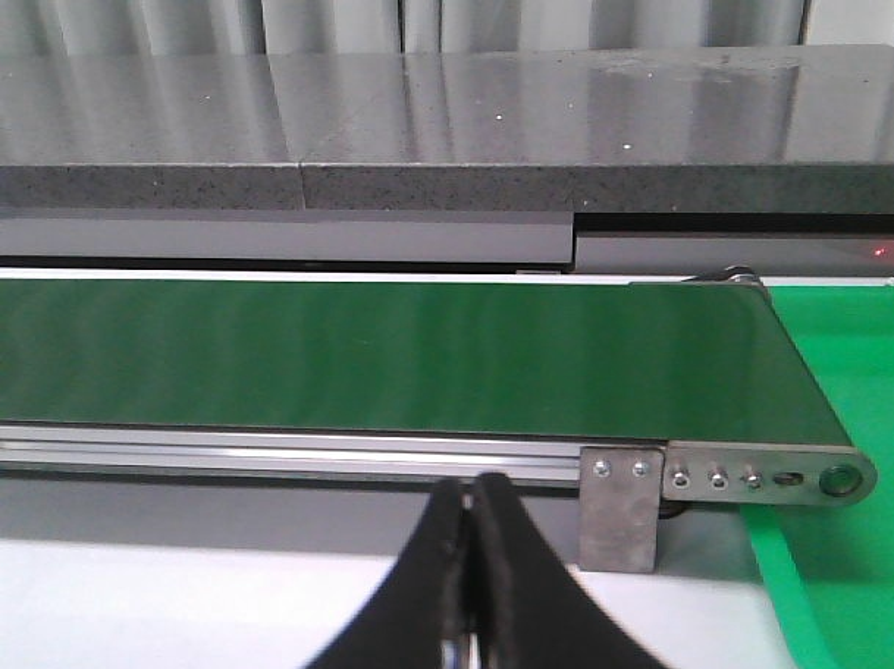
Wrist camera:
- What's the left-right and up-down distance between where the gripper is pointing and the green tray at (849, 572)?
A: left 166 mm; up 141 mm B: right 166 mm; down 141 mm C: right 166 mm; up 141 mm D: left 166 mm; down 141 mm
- B: right 166 mm; down 141 mm
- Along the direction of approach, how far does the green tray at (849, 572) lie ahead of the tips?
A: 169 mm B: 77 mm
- A: 169 mm
